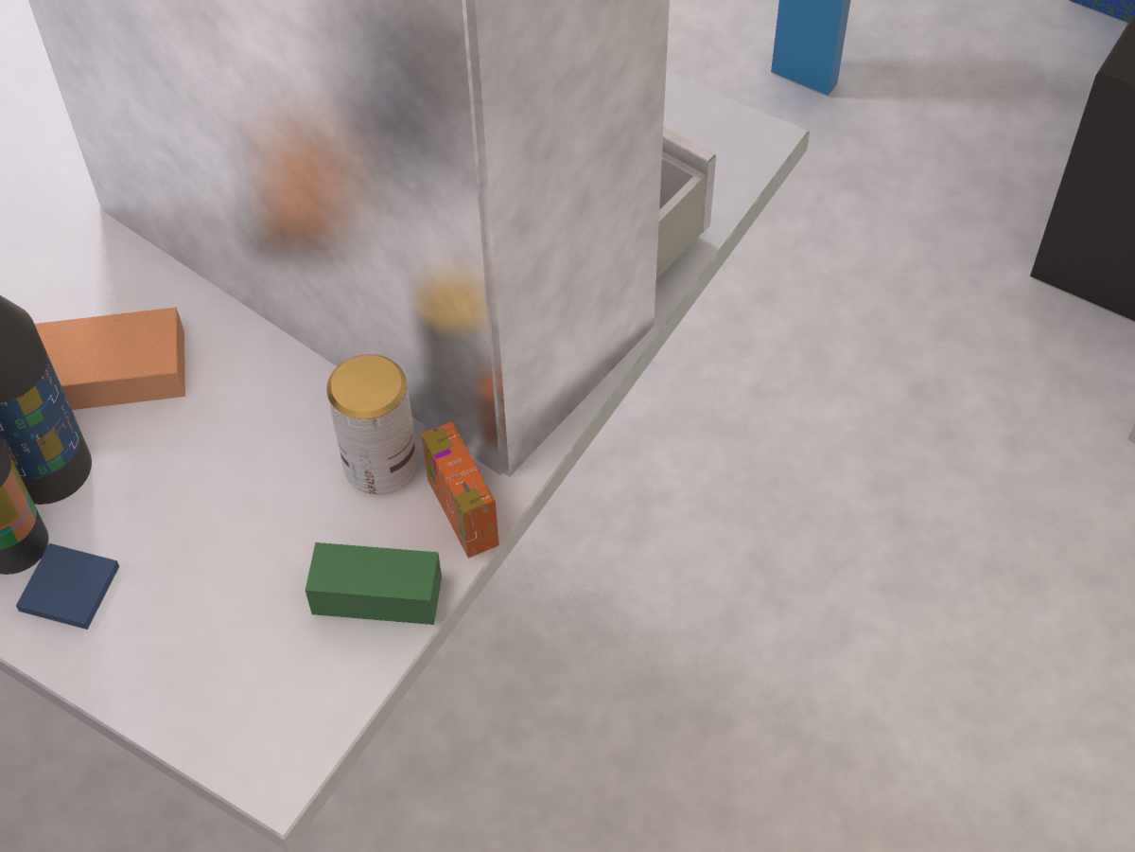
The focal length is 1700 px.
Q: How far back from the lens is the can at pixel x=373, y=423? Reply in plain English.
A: Roughly 1.39 m from the viewpoint.
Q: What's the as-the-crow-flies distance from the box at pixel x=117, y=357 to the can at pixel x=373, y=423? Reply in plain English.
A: Approximately 0.28 m.
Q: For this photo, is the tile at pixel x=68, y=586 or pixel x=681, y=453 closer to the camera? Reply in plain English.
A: It looks like the tile at pixel x=68, y=586 is nearer.
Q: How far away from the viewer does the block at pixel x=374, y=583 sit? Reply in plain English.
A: It's 1.39 m away.
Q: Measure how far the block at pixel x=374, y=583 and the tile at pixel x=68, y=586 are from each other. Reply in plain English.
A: Best guess: 0.26 m.
